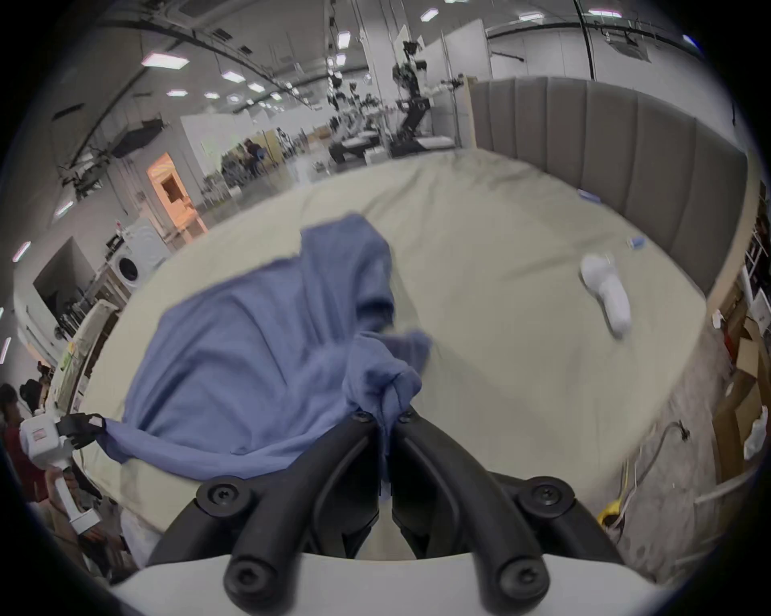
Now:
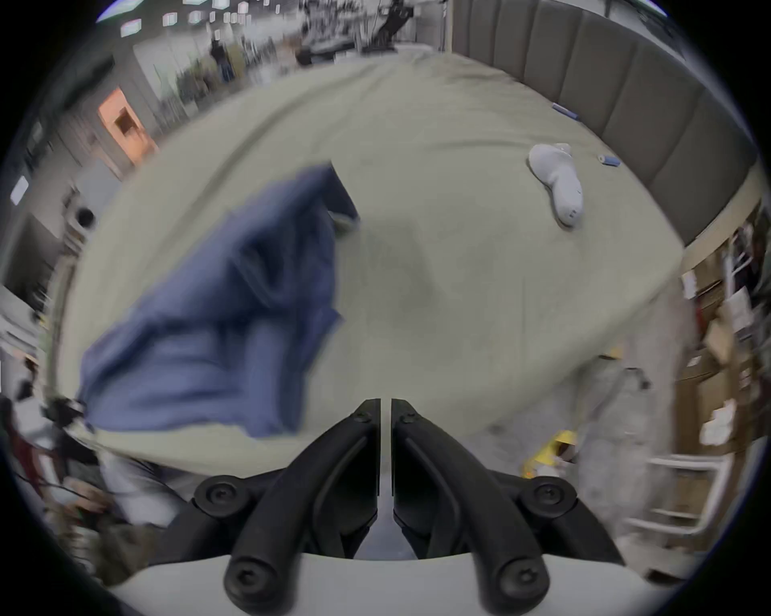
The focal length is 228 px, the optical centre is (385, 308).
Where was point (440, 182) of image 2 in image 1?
[520, 317]
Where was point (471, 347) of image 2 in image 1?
[560, 464]
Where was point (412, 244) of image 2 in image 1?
[509, 383]
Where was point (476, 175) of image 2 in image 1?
[545, 303]
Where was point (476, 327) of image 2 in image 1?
[563, 448]
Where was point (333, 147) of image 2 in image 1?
[413, 275]
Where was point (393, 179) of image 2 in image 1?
[480, 316]
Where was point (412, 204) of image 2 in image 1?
[502, 343]
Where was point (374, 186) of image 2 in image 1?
[465, 324]
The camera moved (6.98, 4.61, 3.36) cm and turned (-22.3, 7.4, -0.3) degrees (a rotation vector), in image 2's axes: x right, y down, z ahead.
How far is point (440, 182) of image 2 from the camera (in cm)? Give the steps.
Match in image 1: (520, 317)
Lens distortion: too large to triangulate
Estimated depth ≈ 21.1 cm
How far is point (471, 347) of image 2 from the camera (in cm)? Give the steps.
Match in image 1: (560, 464)
Lens distortion: too large to triangulate
Estimated depth ≈ 15.5 cm
